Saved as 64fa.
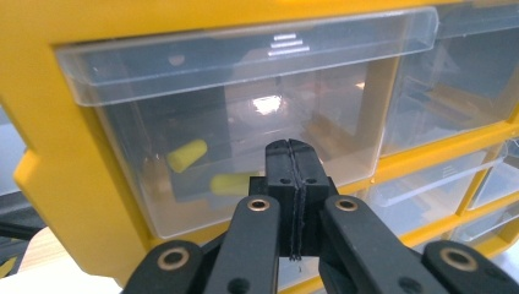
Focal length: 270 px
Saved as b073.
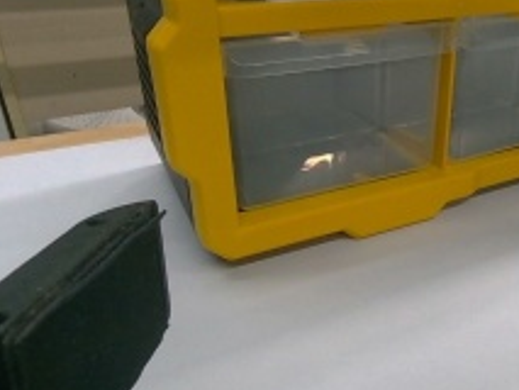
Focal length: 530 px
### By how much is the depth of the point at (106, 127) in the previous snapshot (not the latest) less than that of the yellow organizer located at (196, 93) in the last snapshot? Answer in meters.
0.13 m

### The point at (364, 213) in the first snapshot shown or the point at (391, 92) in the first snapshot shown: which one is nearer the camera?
the point at (364, 213) in the first snapshot shown

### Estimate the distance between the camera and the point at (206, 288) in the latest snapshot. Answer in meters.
0.25 m

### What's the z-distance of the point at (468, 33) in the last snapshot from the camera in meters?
0.25 m

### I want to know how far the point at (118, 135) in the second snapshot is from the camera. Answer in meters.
0.44 m

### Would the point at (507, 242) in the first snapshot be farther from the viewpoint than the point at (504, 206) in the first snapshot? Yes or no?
yes

